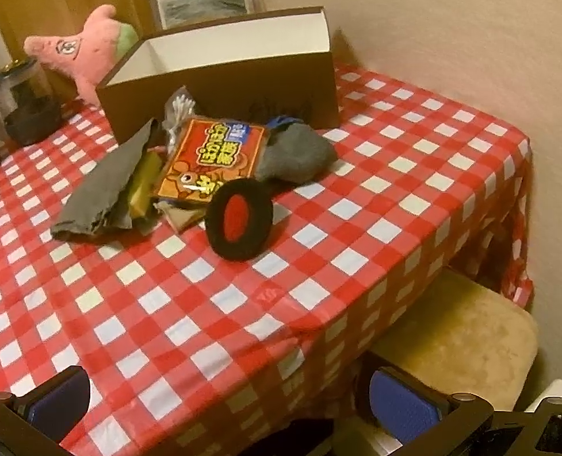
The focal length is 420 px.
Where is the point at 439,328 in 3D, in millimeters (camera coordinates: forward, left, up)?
(563, -224, -135)

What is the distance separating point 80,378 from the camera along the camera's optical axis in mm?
110

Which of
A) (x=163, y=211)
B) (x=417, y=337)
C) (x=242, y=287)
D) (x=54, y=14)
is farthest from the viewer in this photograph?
(x=54, y=14)

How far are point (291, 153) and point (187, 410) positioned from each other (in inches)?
12.37

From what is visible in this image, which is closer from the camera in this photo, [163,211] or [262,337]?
[262,337]

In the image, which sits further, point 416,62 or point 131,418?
point 416,62

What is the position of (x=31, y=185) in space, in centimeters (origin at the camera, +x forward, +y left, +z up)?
(62.4, 40.7, 7.9)

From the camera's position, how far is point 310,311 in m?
0.373

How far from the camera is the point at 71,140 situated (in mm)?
711

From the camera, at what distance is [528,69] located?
48.9 centimetres

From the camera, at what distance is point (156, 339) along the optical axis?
0.373 metres

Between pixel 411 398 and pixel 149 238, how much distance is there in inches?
16.81

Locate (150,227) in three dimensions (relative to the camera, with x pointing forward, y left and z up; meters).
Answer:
(0.498, 0.154, 0.002)

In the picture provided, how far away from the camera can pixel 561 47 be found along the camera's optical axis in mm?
431

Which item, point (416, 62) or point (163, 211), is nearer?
point (163, 211)

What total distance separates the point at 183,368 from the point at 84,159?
1.499ft

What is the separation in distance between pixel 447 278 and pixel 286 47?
19.14 inches

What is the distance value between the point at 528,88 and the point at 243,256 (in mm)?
454

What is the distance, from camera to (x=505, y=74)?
52.6 cm

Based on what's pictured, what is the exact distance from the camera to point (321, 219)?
1.510 feet

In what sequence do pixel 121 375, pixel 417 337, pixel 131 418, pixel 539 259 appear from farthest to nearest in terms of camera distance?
pixel 539 259 → pixel 417 337 → pixel 121 375 → pixel 131 418

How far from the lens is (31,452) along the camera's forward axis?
0.194 ft

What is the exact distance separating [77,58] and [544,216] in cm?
88.4
